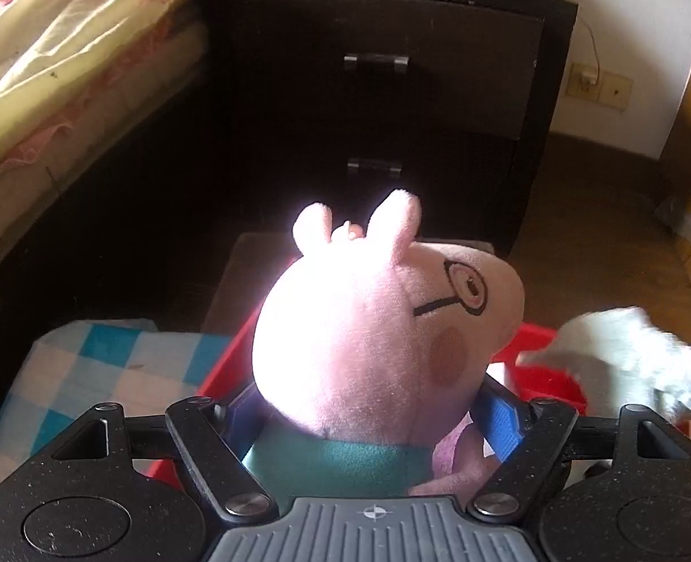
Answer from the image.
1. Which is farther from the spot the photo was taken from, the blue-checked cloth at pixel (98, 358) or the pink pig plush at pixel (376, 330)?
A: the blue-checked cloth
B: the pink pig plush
A
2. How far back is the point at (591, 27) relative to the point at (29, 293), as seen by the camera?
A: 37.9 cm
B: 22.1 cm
A
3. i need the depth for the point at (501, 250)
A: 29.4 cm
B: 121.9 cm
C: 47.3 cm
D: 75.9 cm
D
